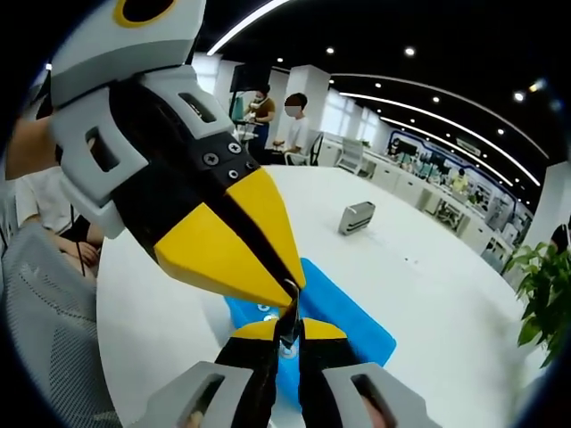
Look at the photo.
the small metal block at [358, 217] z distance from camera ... 41.6 cm.
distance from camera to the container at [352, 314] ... 19.4 cm.
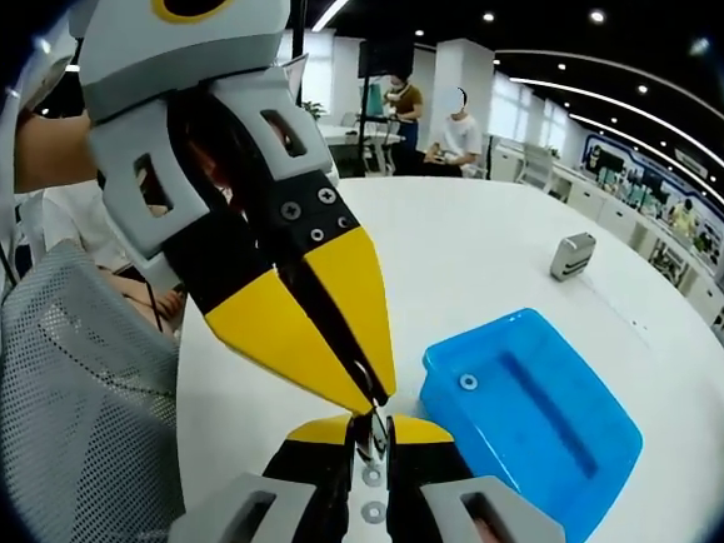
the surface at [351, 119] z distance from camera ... 323.2 cm.
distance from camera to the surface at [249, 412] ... 16.6 cm.
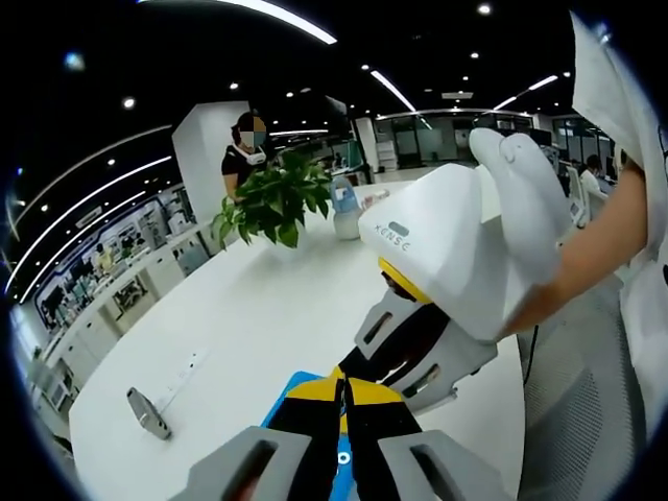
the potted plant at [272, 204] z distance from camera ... 50.5 cm.
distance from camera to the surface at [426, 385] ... 10.5 cm.
